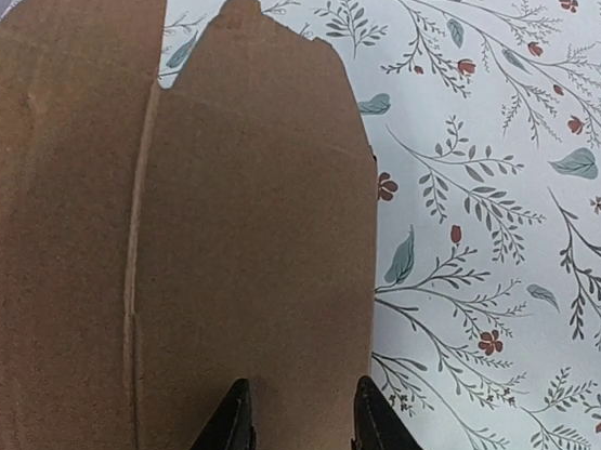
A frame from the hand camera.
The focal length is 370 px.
(1) Work out how far the gripper fingertips are from the sheet at (492, 58).
1. 117 mm
2. 212 mm
3. 385 mm
4. 698 mm
Solution: 2.
(2) Homework: given the wrist camera view, must the robot's hand move up or down to point directly at the cardboard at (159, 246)?
1. down
2. up
Solution: 2.
(3) quick check: the cardboard left or right of the tool tip
1. right
2. left
Solution: 2.
